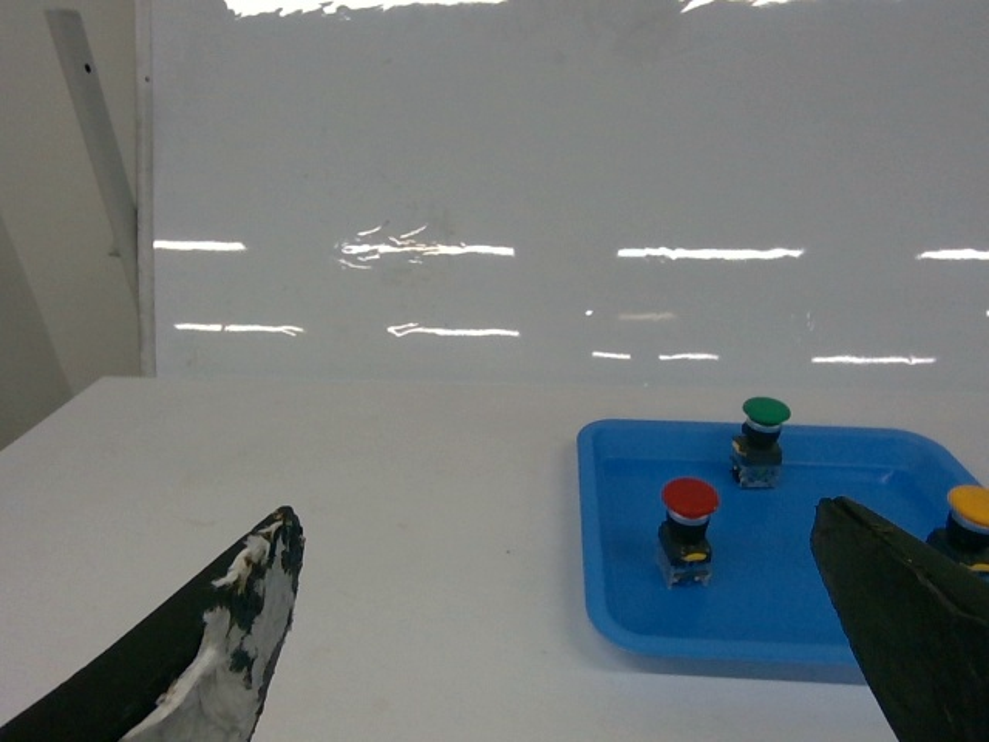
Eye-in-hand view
Could you tell me whether the round red-capped push button @ <688, 498> would fit into a gap 0.8 inches wide? Return a boolean.
false
